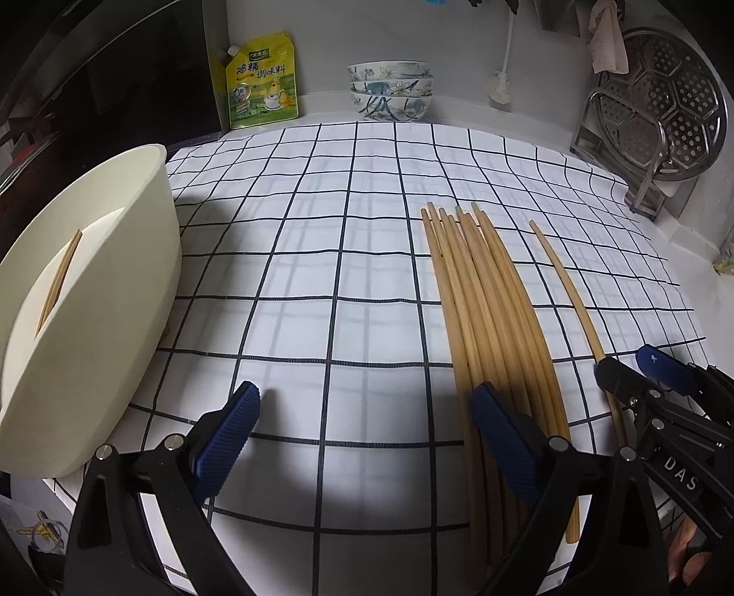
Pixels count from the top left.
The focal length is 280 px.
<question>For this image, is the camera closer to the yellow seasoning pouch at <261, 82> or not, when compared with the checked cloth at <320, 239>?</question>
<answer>no</answer>
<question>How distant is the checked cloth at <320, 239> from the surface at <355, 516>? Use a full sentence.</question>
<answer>The real-world distance between the surface at <355, 516> and the checked cloth at <320, 239> is approximately 0.164 m.</answer>
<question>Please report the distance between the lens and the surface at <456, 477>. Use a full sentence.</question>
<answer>The surface at <456, 477> sits 0.099 m from the camera.</answer>
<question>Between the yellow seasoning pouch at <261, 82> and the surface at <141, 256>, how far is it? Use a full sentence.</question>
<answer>In the real scene, the surface at <141, 256> and the yellow seasoning pouch at <261, 82> are separated by 0.432 m, point to point.</answer>
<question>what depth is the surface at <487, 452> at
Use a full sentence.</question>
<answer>In this image, the depth of the surface at <487, 452> is roughly 0.104 m.</answer>
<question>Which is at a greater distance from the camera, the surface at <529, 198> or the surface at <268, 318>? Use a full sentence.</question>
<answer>Of the surface at <529, 198> and the surface at <268, 318>, the one with the larger depth is the surface at <529, 198>.</answer>
